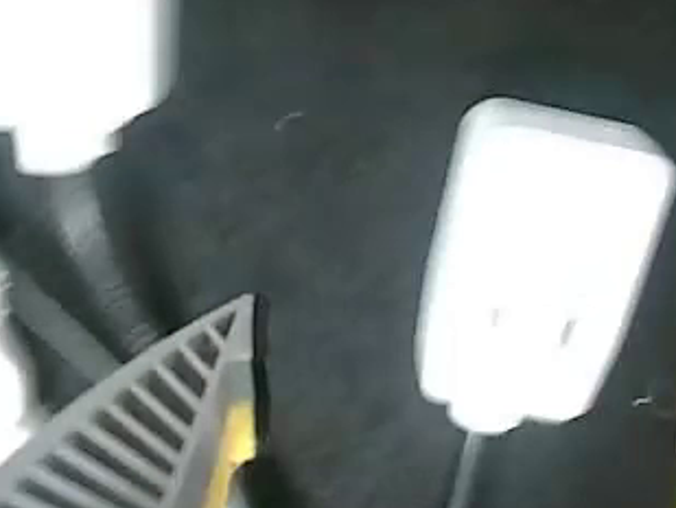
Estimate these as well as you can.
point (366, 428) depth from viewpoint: 192 mm
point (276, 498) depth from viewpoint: 198 mm
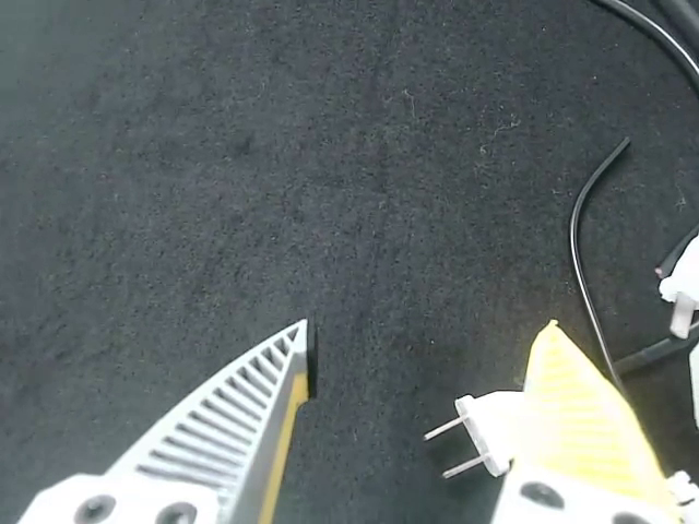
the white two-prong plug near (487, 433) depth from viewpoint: 148 mm
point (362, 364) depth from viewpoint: 175 mm
